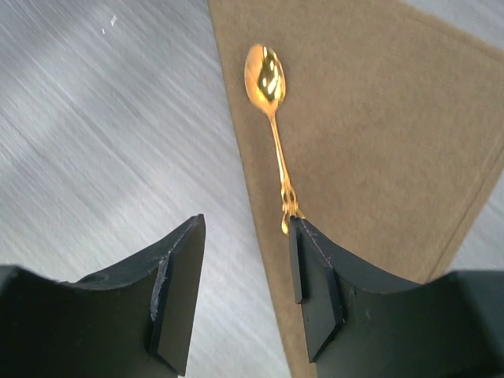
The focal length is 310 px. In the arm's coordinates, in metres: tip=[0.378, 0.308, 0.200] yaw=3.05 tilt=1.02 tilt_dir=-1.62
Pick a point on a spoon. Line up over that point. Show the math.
Spoon: at (272, 118)
Where the gripper would land: (261, 230)
Offset right in the picture ~ 0.012 m
Offset up in the picture ~ 0.121 m
Picture right, in the arm's axes = (cos(yaw), sin(yaw)) = (cos(3.05), sin(3.05)) = (-0.996, 0.091)
Picture up, in the arm's axes = (-sin(yaw), cos(yaw)) = (-0.091, -0.996)
Move = offset right * picture right + offset up * picture up = 0.012 * (-0.996, 0.091) + 0.121 * (-0.091, -0.996) = (-0.023, -0.119) m
Goal = tip + move = (0.378, 0.308) + (-0.023, -0.119) = (0.355, 0.189) m
Distance to move = sqrt((-0.023)**2 + (-0.119)**2) = 0.121 m
Lined up already (within 0.02 m)? 0.121 >= 0.02, so no
